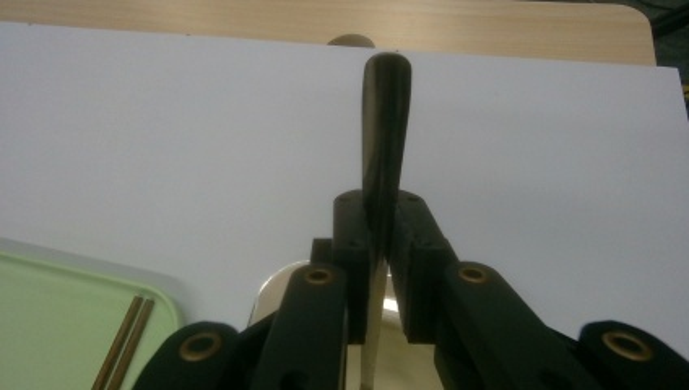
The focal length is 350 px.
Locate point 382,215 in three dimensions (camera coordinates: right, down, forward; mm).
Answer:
(10, 5, 90)

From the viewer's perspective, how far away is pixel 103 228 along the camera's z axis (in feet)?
0.82

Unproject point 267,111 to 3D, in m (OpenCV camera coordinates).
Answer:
(-0.060, -0.065, 0.276)

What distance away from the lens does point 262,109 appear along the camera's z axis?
0.28 m

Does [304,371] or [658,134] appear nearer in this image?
[304,371]

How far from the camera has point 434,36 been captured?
0.30m

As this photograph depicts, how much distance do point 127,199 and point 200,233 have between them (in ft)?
0.23

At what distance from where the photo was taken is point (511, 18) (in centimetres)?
29.6

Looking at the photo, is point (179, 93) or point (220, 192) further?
point (179, 93)

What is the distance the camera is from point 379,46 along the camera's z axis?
29.8 cm

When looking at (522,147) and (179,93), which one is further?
(179,93)

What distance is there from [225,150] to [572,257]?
0.24m

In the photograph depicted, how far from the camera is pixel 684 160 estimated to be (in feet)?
0.68

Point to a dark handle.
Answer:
(385, 104)

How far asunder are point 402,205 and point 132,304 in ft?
0.66

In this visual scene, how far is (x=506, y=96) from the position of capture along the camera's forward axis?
0.25 m

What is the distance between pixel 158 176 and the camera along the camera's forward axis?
264 mm

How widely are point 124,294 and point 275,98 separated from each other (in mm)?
174
